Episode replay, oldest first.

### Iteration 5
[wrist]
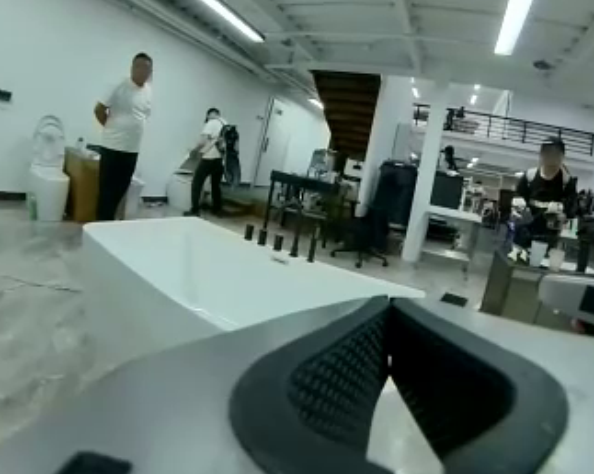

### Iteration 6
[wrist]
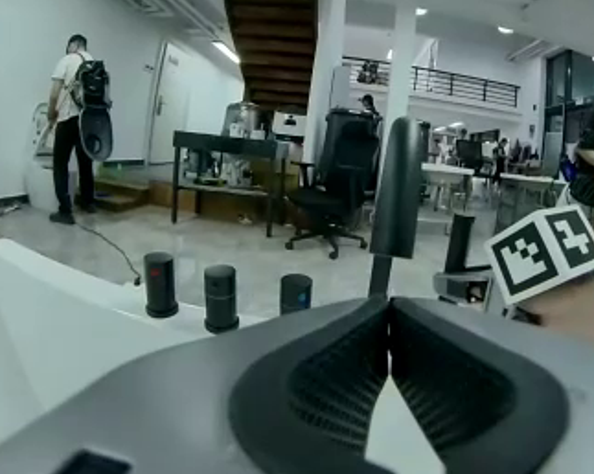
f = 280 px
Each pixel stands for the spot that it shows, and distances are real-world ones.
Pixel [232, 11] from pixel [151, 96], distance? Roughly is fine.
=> Around 2.0 m.
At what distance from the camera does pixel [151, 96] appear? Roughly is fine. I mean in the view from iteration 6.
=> Close to 4.2 m.
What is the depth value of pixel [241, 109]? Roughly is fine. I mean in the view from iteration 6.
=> Around 4.0 m.
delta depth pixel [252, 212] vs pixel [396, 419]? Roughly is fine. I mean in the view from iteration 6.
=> Just about 2.9 m.
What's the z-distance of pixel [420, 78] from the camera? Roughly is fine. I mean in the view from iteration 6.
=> Its depth is about 4.6 m.
